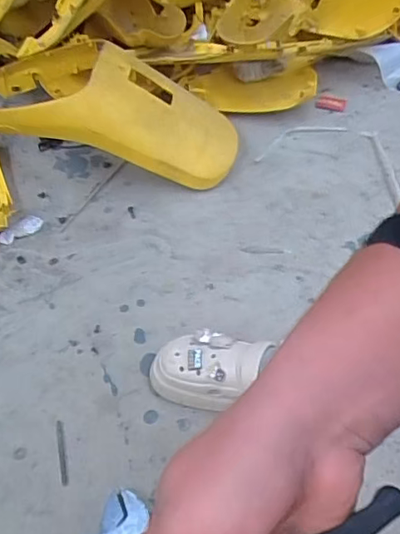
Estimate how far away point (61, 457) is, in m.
0.741
